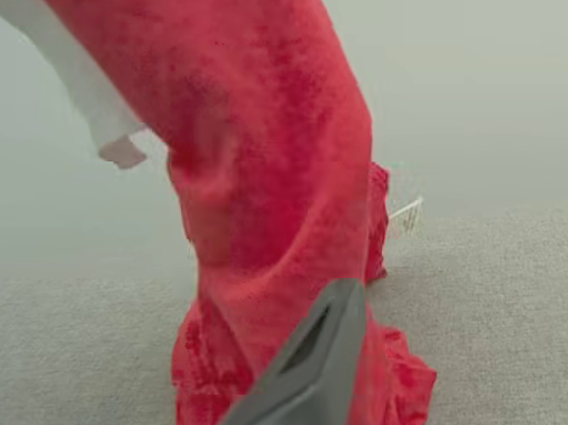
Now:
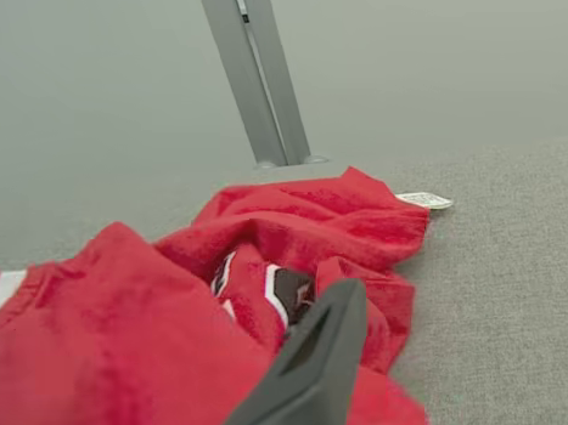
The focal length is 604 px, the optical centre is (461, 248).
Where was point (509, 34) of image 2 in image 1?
[520, 93]
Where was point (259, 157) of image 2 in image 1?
hidden
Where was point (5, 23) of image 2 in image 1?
[31, 81]
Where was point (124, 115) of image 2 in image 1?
[143, 169]
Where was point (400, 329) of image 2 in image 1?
[416, 410]
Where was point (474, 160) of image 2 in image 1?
[488, 226]
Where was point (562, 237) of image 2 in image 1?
out of view
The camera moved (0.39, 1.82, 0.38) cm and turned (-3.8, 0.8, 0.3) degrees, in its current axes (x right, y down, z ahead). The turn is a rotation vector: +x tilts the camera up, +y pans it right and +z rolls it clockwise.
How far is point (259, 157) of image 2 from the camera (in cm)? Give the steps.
In image 1: hidden, so can't triangulate
Depth by eye ~ 79.9 cm
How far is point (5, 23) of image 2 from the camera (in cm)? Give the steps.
In image 1: (31, 81)
Lens distortion: too large to triangulate
Depth by eye ~ 69.0 cm
